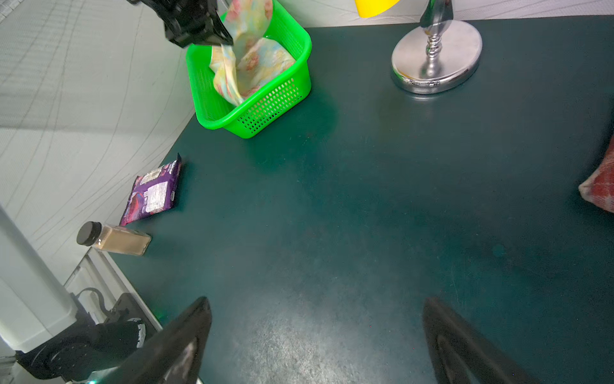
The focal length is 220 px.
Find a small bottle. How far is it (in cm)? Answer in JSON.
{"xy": [115, 237], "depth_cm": 43.3}
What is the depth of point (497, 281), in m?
0.252
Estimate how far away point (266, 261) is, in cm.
36.9
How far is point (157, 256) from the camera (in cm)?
46.7
